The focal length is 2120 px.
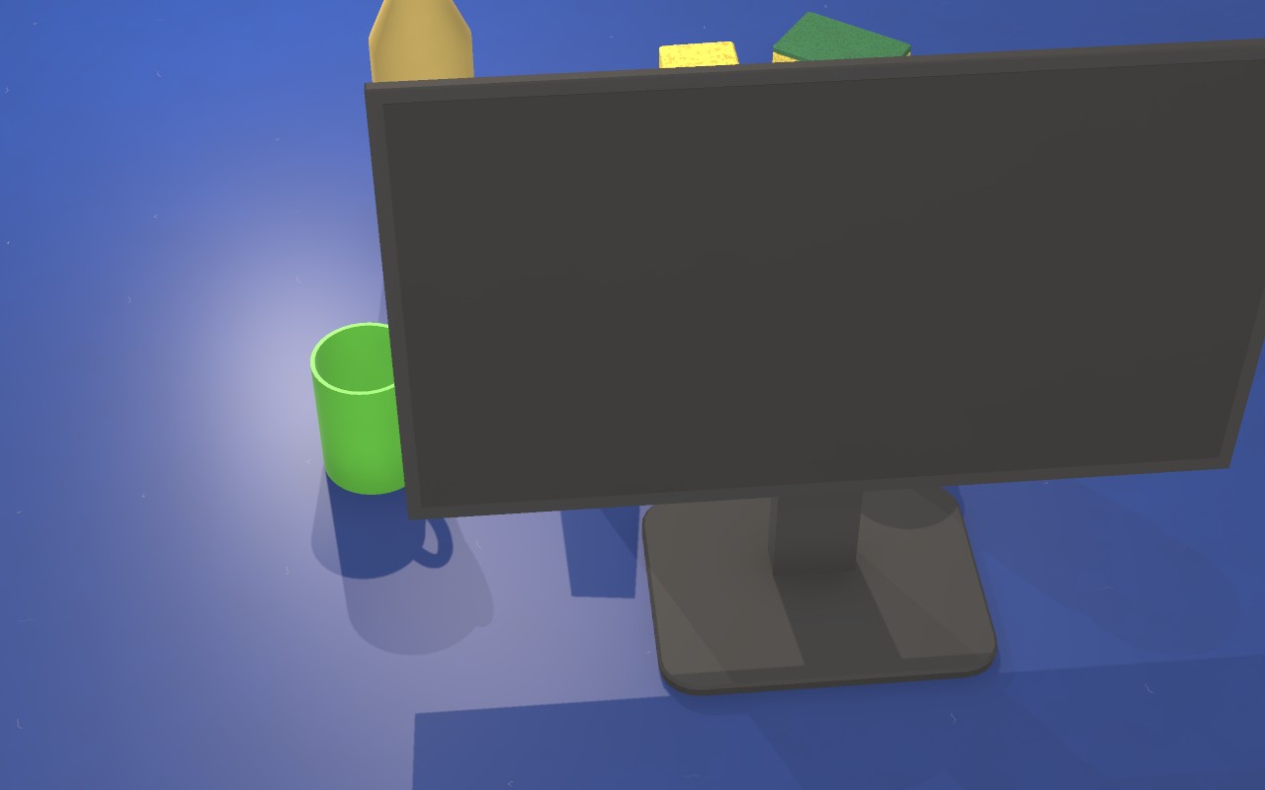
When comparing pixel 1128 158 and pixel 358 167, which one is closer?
pixel 1128 158

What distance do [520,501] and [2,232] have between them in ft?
1.97

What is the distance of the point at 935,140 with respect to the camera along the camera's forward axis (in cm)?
116.1

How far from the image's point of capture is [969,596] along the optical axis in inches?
54.94

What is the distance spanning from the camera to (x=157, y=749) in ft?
4.32

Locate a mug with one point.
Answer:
(358, 417)

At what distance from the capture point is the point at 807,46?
1818mm

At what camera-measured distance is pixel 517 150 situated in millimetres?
1141

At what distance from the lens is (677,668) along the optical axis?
1.35 meters

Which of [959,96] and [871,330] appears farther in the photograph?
[871,330]

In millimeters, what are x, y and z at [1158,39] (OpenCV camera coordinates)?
(470, -318, 1893)

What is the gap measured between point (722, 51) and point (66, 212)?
1.850 ft

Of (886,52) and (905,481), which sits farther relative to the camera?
(886,52)

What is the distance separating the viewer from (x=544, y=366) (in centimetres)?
125.0

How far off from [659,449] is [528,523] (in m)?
0.18

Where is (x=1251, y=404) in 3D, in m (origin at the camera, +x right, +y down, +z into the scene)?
(0.452, 0.007, 1.546)

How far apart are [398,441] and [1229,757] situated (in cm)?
58.1

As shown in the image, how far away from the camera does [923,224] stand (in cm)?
120.1
